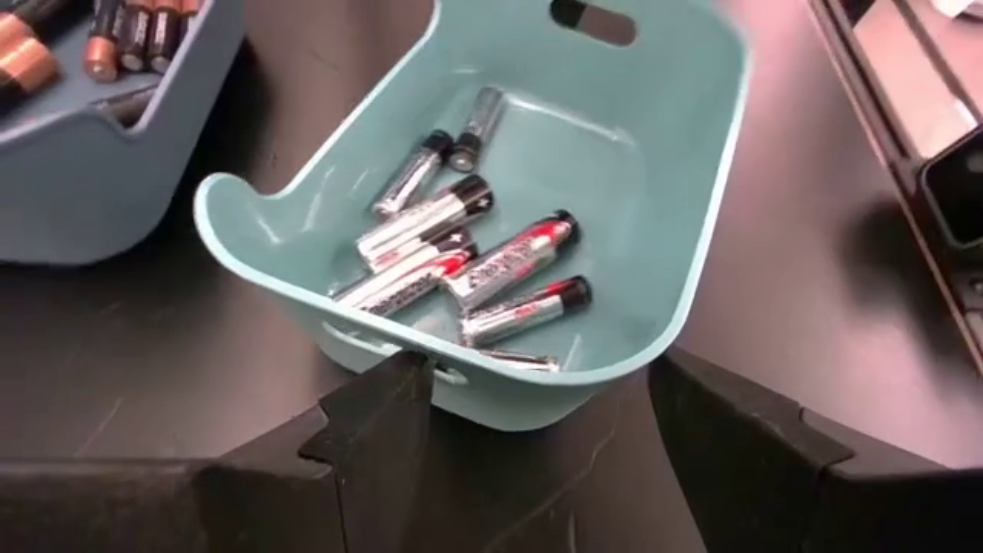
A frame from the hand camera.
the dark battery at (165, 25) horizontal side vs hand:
left
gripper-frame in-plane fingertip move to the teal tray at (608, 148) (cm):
right 3.6 and up 3.7
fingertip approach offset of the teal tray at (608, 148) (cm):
11.8
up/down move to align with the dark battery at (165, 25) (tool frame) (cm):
up 8.6
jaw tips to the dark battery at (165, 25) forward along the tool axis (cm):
12.8
